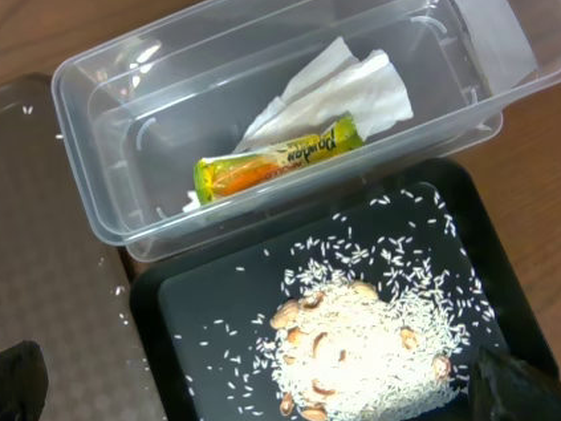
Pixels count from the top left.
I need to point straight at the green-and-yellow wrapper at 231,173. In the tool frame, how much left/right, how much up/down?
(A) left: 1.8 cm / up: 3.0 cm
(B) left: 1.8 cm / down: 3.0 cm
(B) left: 1.8 cm / down: 3.0 cm
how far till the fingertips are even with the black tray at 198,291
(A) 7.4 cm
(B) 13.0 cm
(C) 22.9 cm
(C) 22.9 cm
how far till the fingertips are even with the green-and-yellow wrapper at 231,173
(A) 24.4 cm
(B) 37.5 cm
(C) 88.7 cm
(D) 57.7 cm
(A) 24.4 cm
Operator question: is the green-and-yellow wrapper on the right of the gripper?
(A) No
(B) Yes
(A) No
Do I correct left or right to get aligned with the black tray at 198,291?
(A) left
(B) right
(A) left
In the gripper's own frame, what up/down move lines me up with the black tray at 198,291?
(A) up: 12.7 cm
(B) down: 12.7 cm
(B) down: 12.7 cm
